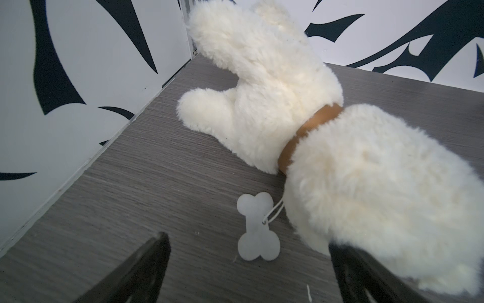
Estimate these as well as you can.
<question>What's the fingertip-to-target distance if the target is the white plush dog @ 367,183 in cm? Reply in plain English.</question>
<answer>That's about 6.6cm.</answer>
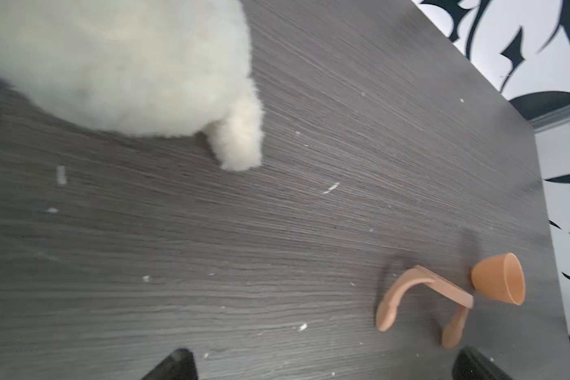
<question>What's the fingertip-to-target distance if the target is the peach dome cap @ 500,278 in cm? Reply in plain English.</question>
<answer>That's about 34.7cm.</answer>
